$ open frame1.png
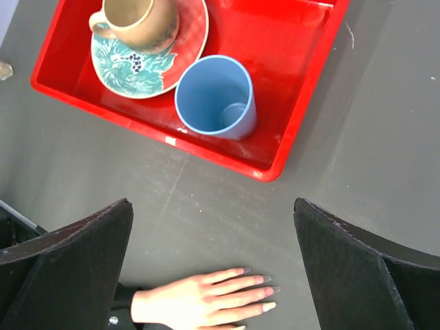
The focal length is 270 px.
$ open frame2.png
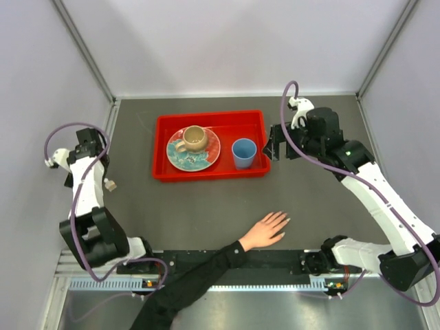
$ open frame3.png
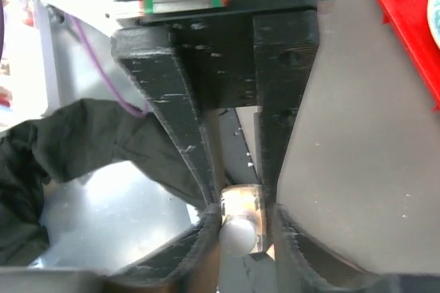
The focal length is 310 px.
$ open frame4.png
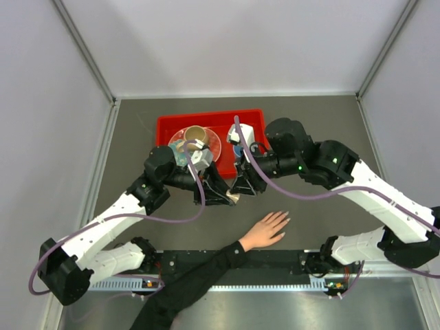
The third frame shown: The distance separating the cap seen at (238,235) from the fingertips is 1.0 inches.
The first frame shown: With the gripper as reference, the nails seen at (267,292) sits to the right.
